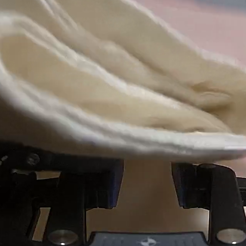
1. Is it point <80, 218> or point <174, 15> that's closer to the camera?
point <80, 218>
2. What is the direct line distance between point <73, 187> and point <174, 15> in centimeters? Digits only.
53
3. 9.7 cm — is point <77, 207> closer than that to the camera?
Yes.
